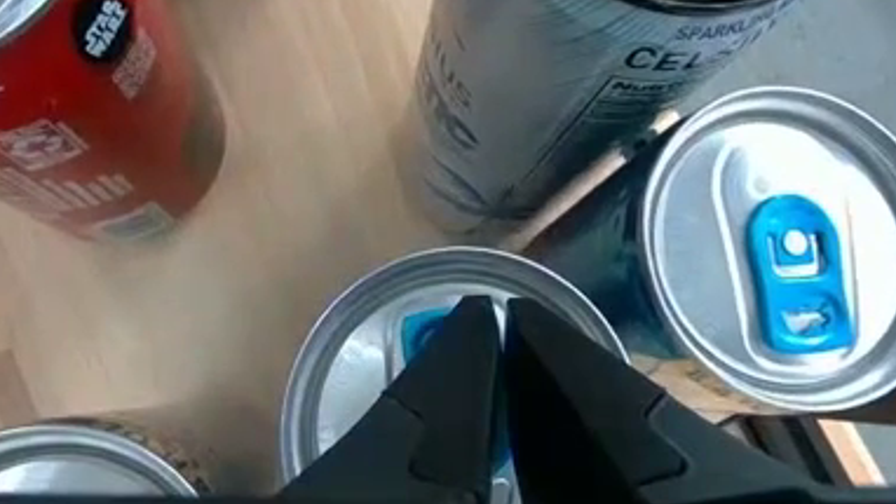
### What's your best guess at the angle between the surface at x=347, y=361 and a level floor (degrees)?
4 deg

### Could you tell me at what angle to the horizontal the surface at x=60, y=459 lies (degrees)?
3 deg

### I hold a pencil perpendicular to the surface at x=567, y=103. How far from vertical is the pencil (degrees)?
90 deg

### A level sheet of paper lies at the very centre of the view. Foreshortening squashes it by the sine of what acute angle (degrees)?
78 deg

